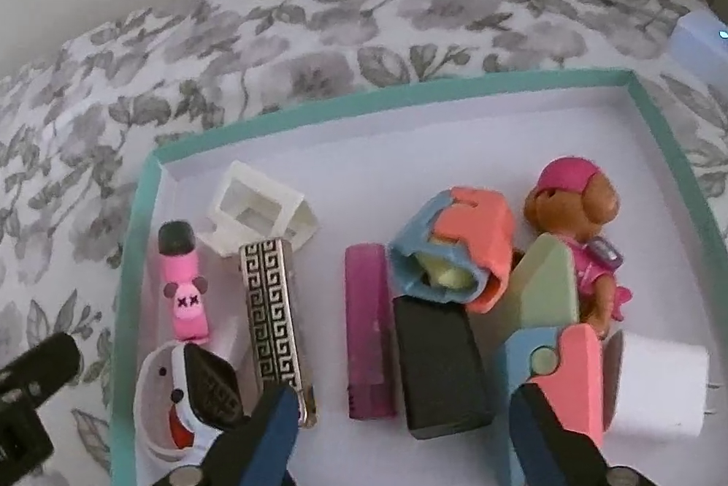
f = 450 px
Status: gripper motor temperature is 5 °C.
**Compare the depth of the greek-key patterned bar seen at (274, 327) and the black block seen at (442, 377); which is closer to the camera?**
The black block

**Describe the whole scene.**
A shallow white tray with a teal rim sits on fabric with a grey floral print. It holds a mix of small toys and other items, including a puppy figure, pastel plastic pieces, a black block and a bar with a metallic pattern. Dark gripper parts show along the bottom and left edges.

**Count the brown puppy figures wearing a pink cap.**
Just one.

**In terms of distance to the camera, which is greater: the purple bar seen at (367, 335) or the white charger plug seen at (662, 386)?**
The purple bar

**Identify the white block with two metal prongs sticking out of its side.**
It is a white charger plug.

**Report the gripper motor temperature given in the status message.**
The gripper motor temperature is 5 °C.

